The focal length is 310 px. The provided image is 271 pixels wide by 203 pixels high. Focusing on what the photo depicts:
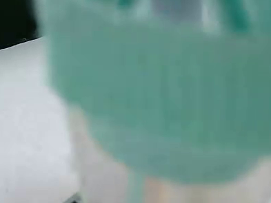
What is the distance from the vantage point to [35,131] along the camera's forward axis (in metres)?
0.32

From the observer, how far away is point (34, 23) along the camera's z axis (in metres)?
0.58

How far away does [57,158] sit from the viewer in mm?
288

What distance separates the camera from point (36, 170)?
279mm

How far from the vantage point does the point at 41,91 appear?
1.196 feet

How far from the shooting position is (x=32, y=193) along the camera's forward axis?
262mm

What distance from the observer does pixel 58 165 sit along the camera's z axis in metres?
0.28

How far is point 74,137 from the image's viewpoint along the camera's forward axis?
0.993ft
